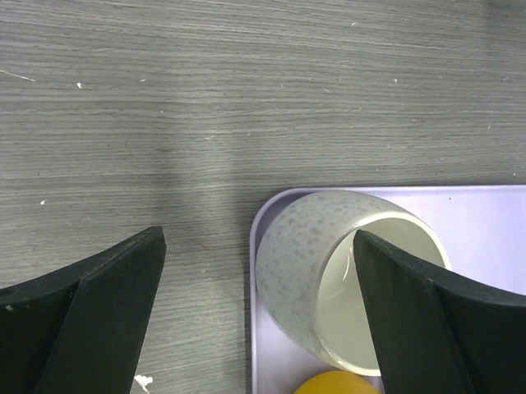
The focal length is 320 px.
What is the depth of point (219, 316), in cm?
21.6
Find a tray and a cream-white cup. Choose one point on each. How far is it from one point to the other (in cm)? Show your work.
Tray: at (477, 222), depth ~ 27.6 cm
Cream-white cup: at (307, 283), depth ~ 14.2 cm
Offset in the image plane ~ 16.7 cm
Depth offset = 27.6 - 14.2 = 13.4 cm
Straight-line distance = sqrt(offset in the image plane**2 + depth offset**2) = sqrt(16.7**2 + 13.4**2) = 21.4 cm
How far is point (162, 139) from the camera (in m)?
0.204
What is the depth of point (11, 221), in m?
0.182
